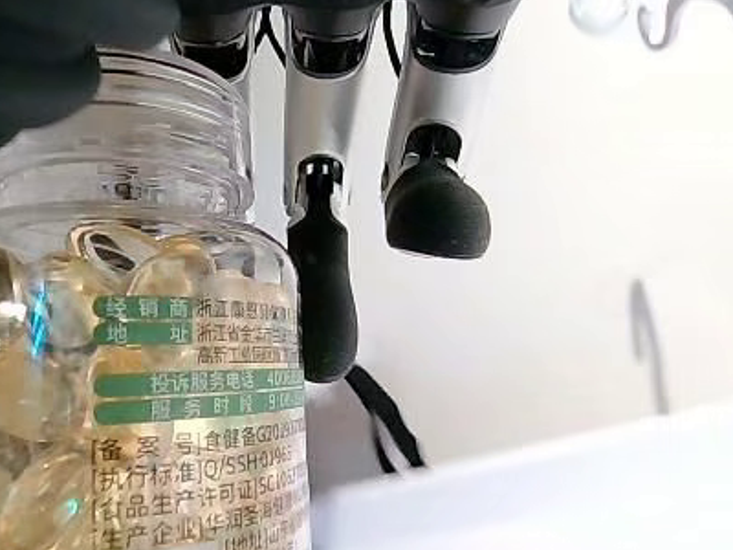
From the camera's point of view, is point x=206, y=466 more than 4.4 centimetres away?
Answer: Yes.
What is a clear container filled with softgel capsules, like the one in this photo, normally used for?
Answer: It is normally used to store health supplement capsules and keep them together until they are taken.
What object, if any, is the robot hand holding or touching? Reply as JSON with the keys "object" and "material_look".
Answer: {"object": "bottle", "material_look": "clear, see-through"}
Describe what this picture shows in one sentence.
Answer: A robotic hand with silver and black fingers is beside a clear, open-necked bottle of yellowish capsules with Chinese text on its label, against a pale background.
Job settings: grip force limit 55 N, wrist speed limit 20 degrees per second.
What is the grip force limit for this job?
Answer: 55 N
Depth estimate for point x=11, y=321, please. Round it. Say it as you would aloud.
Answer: Seven centimetres.
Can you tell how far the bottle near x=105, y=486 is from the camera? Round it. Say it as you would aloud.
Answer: Seven centimetres.
